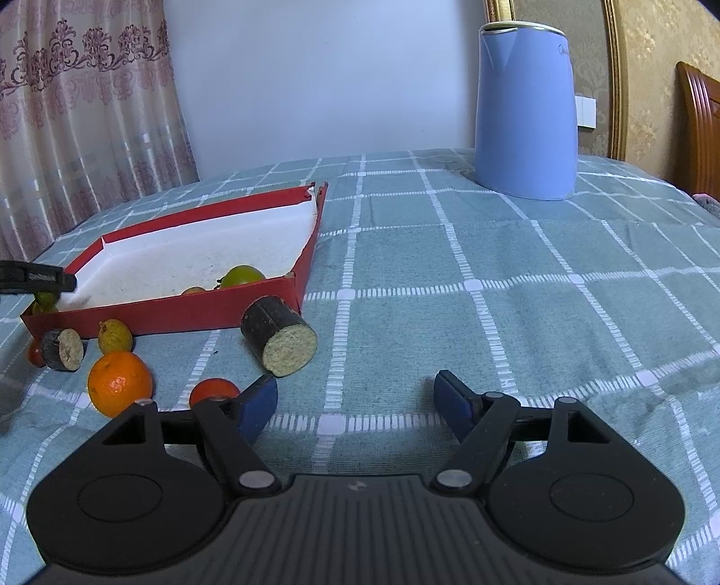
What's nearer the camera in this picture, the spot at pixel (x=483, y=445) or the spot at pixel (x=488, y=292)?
The spot at pixel (x=483, y=445).

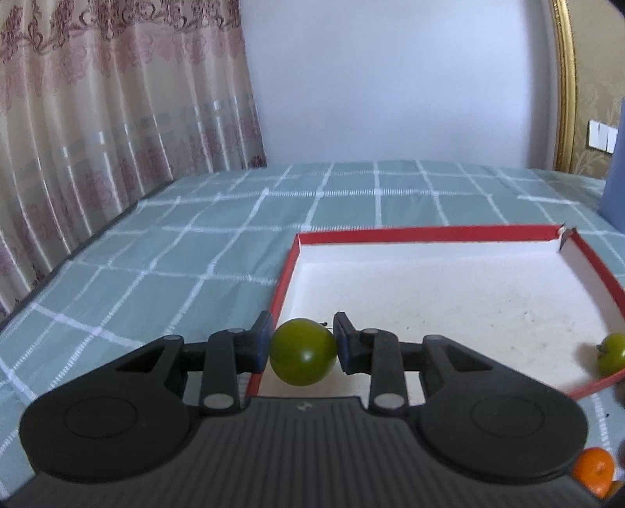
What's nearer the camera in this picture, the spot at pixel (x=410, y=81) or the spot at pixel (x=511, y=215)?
The spot at pixel (x=511, y=215).

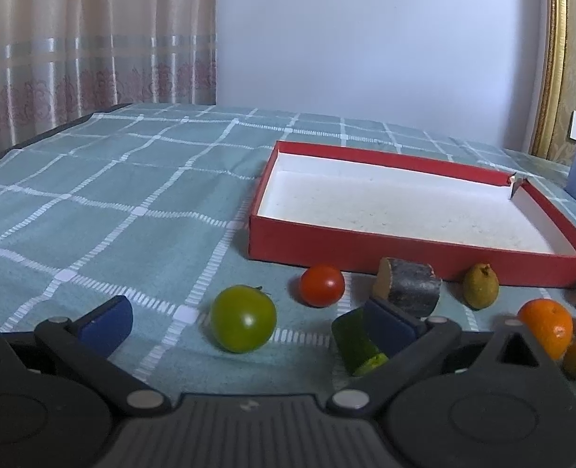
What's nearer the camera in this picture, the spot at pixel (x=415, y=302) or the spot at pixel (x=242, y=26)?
The spot at pixel (x=415, y=302).

